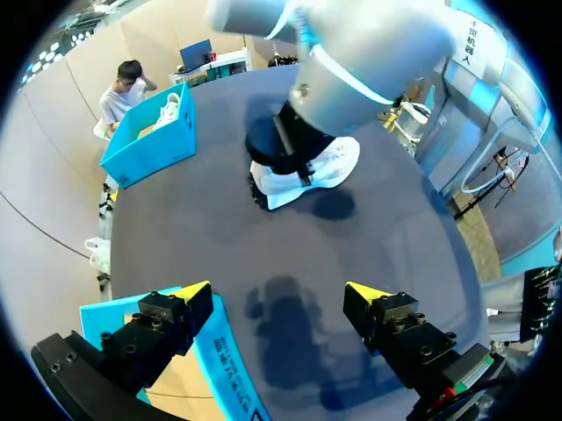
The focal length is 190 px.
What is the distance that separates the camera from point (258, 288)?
0.329m

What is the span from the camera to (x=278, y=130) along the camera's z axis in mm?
238

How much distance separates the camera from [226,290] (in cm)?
32.8

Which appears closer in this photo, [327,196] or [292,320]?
[292,320]

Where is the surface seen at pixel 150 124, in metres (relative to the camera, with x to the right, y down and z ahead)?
(-0.591, -0.413, 0.627)

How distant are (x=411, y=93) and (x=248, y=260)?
3097 millimetres

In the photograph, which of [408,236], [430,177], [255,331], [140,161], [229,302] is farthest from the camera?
[430,177]

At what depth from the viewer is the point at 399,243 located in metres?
0.352

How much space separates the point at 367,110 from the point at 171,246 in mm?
440

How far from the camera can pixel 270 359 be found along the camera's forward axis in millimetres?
263

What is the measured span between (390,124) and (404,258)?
2.080m

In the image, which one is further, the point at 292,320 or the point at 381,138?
the point at 381,138

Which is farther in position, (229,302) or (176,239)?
(176,239)

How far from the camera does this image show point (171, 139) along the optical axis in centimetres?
42.3

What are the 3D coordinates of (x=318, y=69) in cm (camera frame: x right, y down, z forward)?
(3.5, -13.1, 12.7)

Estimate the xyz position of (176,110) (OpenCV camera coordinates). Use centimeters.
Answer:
(-34.6, -35.2, 48.0)

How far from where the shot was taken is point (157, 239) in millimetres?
383

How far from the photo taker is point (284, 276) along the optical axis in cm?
33.8

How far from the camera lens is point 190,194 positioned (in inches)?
17.21

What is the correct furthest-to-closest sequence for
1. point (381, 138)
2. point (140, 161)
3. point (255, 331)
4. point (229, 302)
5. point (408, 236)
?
1. point (381, 138)
2. point (140, 161)
3. point (408, 236)
4. point (229, 302)
5. point (255, 331)

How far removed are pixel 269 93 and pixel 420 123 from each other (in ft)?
4.537

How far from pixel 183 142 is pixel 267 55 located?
6.410 ft

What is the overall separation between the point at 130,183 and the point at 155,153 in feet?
0.529
